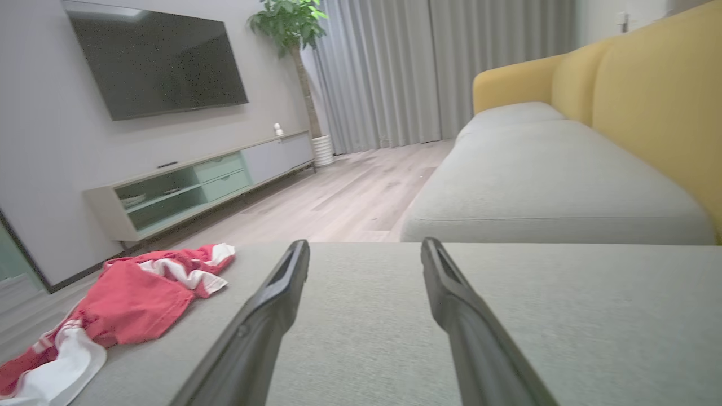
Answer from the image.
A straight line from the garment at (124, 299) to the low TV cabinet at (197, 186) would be 195.8 centimetres long.
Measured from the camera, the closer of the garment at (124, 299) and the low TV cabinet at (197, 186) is the garment.
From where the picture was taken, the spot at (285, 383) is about 24.5 centimetres away.
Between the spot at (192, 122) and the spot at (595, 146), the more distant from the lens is the spot at (192, 122).
